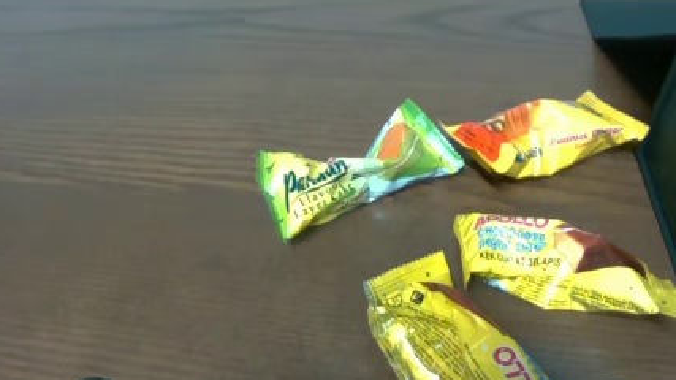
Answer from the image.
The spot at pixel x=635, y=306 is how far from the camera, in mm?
About 240 millimetres from the camera.
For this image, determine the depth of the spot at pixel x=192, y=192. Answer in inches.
Around 13.5 inches.
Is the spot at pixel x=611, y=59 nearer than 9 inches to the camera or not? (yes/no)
No.
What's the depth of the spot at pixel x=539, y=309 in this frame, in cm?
25.5 centimetres.
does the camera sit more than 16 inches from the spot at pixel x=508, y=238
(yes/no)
No.
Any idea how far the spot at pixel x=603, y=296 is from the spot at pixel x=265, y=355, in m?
It comes to 0.169 metres.
